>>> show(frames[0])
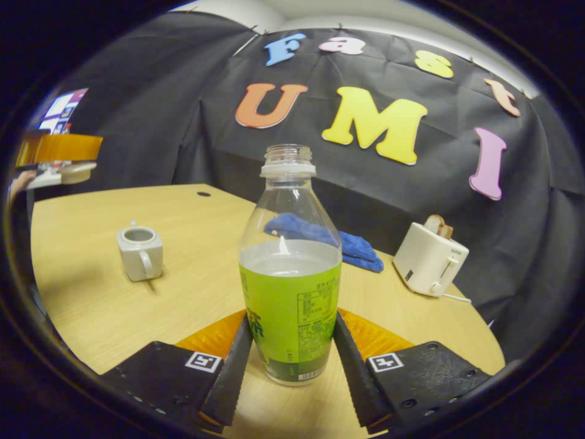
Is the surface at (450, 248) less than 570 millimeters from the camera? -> Yes
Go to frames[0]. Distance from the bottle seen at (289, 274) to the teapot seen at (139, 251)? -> roughly 220 millimeters
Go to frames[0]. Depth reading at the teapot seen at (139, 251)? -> 186 millimeters, roughly.
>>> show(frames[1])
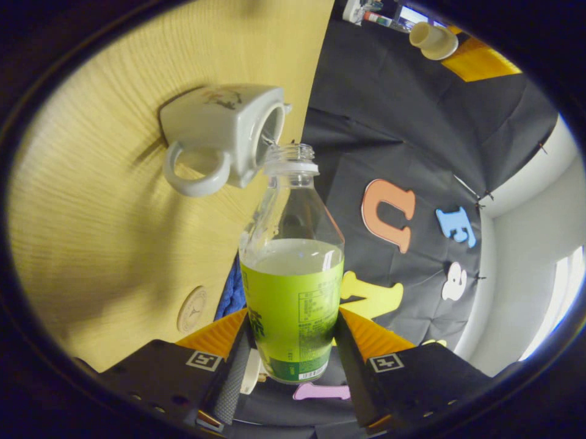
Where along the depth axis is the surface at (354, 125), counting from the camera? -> Roughly 851 millimeters from the viewpoint.
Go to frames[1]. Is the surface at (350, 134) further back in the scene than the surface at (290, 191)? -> Yes
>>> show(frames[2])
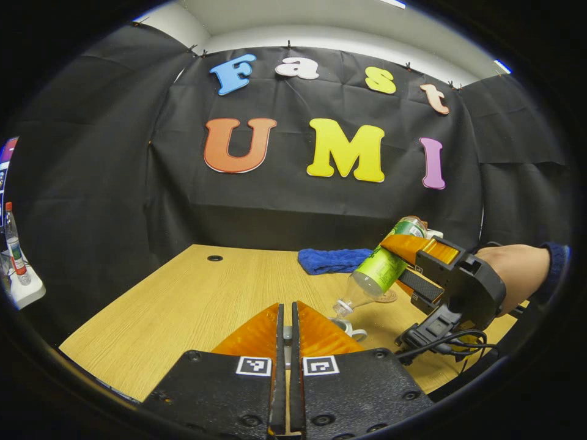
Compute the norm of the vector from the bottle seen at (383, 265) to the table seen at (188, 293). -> About 373 millimeters, straight-line.
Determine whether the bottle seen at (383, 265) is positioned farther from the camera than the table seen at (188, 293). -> No
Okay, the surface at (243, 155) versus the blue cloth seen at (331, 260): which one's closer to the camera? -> The blue cloth seen at (331, 260), by the look of it.
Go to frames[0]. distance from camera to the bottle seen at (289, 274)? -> The depth is 82 millimeters.
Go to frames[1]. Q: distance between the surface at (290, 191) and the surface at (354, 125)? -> Looks like 972 millimeters.
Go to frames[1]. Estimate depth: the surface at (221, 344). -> Depth: 80 millimeters.
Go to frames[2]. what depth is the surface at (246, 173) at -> Looks like 711 millimeters.
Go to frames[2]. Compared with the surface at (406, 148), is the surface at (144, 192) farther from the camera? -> No
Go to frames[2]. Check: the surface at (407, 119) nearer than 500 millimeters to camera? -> No
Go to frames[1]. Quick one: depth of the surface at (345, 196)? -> It's 756 millimeters away.
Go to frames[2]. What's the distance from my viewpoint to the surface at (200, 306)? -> Roughly 306 millimeters from the viewpoint.
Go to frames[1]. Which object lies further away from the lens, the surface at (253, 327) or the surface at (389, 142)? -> The more distant is the surface at (389, 142).
